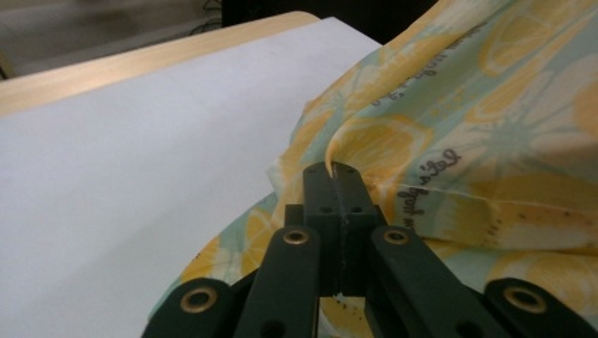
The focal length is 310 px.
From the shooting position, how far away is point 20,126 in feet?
0.720

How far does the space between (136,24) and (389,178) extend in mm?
1782

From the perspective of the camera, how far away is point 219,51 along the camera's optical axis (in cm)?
33.2

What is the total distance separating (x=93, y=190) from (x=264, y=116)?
143 millimetres

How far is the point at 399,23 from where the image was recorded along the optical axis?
0.986 meters

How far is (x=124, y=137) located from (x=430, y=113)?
21.4 centimetres

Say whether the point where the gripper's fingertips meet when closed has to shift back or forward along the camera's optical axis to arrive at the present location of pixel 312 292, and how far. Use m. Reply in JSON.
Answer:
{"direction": "back", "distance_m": 0.057}

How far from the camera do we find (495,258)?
10.8cm

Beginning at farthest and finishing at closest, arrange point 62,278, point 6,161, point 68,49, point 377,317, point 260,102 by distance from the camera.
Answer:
point 68,49 → point 260,102 → point 6,161 → point 62,278 → point 377,317

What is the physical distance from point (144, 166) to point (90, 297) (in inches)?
3.57

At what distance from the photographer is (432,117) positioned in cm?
12.7

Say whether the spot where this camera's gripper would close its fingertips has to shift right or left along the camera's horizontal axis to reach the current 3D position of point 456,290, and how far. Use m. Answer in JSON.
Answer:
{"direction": "right", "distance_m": 0.019}

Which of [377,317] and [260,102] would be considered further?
[260,102]

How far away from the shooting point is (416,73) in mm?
127

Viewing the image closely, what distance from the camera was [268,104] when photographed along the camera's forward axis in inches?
11.30

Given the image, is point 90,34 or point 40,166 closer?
point 40,166

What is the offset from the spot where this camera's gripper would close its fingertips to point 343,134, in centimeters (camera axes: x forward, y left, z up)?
(0.8, -0.8, 2.1)

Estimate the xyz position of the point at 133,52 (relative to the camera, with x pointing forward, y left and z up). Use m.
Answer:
(0.326, 0.179, 0.125)

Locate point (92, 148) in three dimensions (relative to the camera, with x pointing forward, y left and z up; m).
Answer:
(0.219, 0.149, 0.015)

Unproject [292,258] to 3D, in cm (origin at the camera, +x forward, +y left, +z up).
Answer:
(6.5, 0.2, -1.9)

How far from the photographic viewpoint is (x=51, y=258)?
0.550ft

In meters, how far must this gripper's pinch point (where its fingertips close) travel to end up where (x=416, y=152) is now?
0.039

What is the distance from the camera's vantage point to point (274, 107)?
287 millimetres

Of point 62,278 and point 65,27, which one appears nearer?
point 62,278

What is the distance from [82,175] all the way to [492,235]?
0.775ft

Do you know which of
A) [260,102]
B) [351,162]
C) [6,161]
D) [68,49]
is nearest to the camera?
[351,162]

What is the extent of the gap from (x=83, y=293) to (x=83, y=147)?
108mm
